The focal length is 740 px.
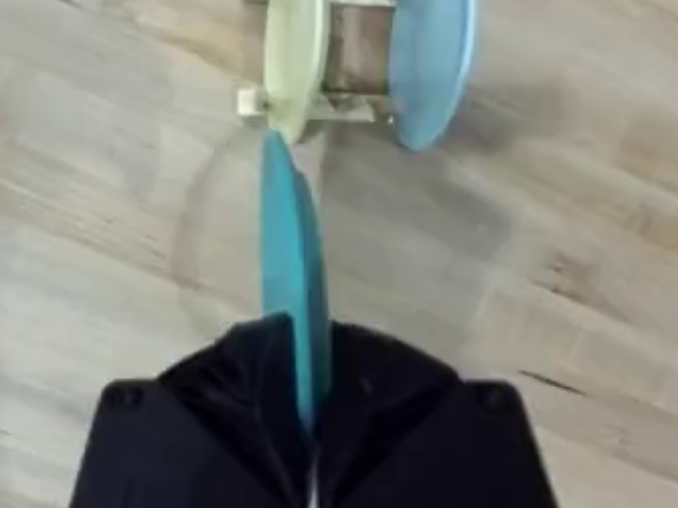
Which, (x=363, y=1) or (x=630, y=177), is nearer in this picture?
(x=363, y=1)

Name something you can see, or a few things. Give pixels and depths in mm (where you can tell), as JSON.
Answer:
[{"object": "dish rack", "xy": [345, 45], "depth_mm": 464}, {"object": "turquoise plate", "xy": [294, 266]}]

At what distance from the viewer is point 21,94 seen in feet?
1.464

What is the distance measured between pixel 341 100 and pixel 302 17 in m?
0.091

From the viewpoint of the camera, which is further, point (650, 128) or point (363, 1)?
point (650, 128)

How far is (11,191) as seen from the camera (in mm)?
455

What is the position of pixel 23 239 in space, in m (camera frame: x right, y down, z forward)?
(-0.200, -0.009, 0.460)

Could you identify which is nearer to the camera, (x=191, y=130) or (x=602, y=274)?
(x=191, y=130)

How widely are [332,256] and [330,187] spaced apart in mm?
45

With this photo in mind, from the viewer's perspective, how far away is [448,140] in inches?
19.02

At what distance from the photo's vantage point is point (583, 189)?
49.9cm

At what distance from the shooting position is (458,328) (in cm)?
50.3

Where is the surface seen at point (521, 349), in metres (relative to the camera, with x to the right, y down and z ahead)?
(0.124, 0.065, 0.511)

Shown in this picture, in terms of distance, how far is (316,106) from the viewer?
0.455 metres

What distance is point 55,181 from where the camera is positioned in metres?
0.457

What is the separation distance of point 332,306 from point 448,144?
12.9 cm

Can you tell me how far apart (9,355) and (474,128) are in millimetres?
335

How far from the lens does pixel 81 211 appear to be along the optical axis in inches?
18.18
